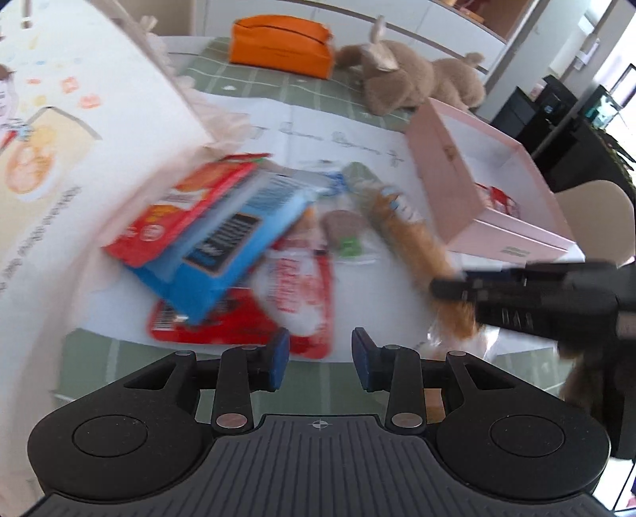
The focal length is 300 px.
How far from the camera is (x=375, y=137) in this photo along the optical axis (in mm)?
343

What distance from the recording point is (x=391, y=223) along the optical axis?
244 millimetres

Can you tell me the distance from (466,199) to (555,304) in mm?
167

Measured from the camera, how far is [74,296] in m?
0.149

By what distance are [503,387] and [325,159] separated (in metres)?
0.270

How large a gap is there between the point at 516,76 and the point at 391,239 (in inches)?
126.96

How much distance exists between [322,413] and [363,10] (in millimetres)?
1251

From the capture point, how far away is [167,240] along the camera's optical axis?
166 millimetres

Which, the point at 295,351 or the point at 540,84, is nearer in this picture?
the point at 295,351

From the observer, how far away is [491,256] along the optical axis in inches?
11.45

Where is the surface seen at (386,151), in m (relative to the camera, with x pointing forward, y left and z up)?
(0.335, -0.081, 0.135)

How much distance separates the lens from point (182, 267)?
168mm

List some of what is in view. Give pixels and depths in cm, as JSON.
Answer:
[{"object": "plush toy", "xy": [406, 76], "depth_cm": 33.4}, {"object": "white printed bag", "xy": [80, 139], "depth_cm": 13.6}, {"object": "orange pouch", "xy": [278, 44], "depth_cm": 32.9}, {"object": "blue packet", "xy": [227, 247], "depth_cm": 17.6}]

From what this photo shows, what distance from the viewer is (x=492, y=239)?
263 millimetres

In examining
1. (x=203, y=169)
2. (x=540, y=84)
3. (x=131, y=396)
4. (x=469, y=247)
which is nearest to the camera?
(x=131, y=396)

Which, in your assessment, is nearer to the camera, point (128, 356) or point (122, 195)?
point (128, 356)

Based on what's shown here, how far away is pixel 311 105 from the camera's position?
34.1 centimetres

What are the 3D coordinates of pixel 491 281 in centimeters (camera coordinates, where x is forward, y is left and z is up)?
(14.5, -9.6, -1.0)
